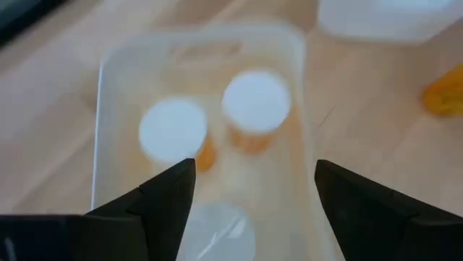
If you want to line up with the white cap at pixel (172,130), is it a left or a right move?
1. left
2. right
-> 1
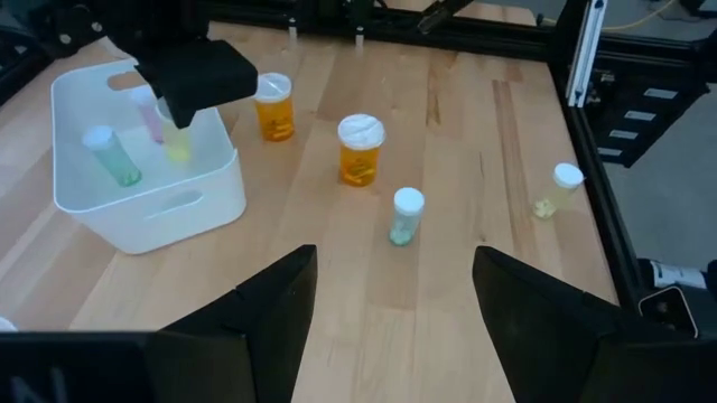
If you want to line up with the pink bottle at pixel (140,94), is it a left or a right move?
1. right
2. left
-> 2
